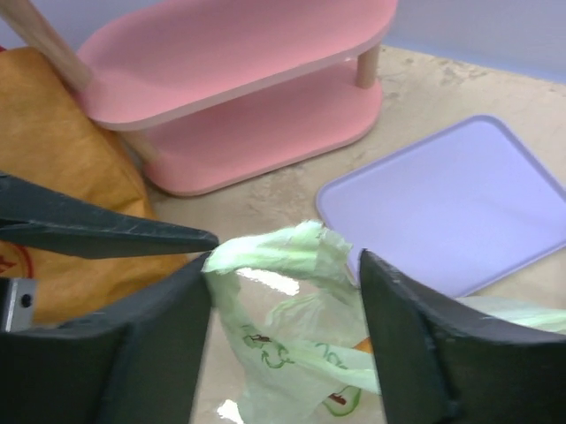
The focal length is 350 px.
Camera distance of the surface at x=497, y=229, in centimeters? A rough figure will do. 46 cm
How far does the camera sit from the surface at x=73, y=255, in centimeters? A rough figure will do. 15 cm
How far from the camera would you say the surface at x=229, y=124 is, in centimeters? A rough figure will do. 55 cm
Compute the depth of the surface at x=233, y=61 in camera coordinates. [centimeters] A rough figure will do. 38 cm
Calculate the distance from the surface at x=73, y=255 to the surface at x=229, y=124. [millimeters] 436 mm
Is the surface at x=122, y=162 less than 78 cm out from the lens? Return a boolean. true
